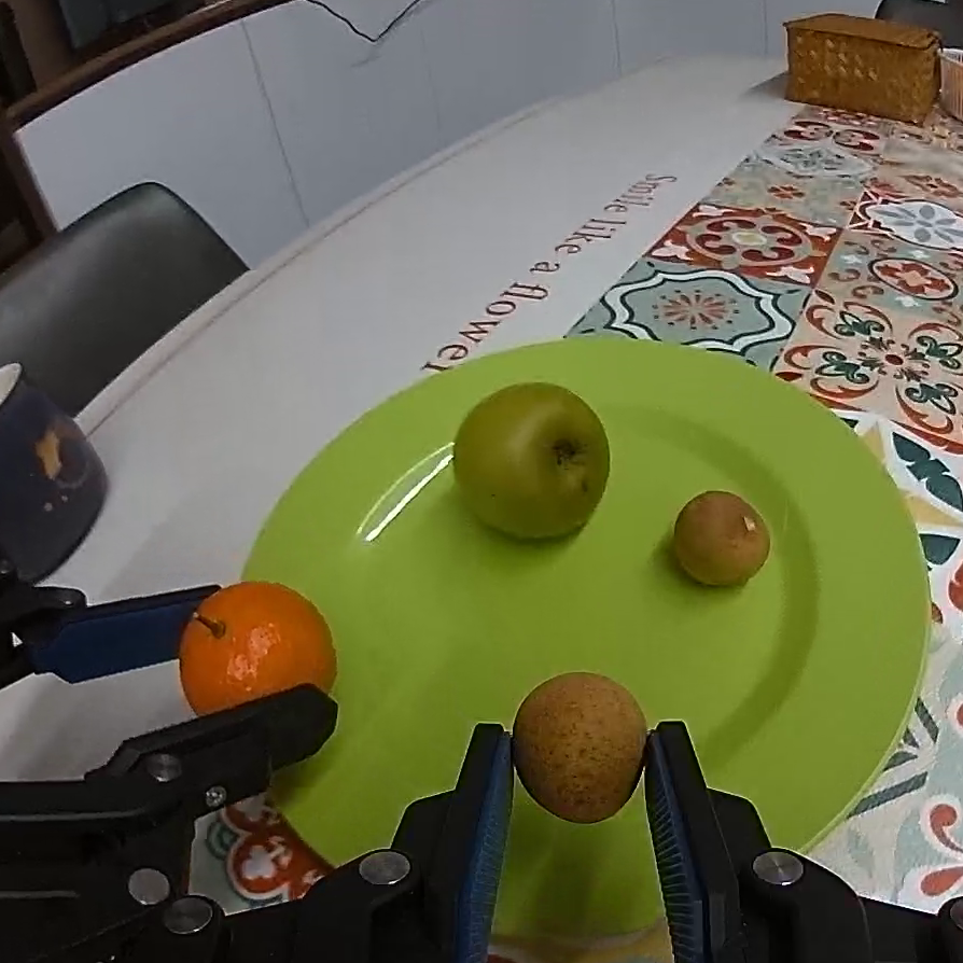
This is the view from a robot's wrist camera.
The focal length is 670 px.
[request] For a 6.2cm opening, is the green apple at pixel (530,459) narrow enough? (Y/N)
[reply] Y
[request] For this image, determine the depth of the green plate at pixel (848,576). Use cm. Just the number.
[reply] 18.5
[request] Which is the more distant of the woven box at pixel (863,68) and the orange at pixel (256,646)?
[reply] woven box
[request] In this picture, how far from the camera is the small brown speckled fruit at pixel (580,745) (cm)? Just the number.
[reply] 10.8
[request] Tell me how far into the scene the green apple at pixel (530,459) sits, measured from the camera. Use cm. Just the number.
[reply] 19.3
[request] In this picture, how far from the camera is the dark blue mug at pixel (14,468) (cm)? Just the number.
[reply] 21.8
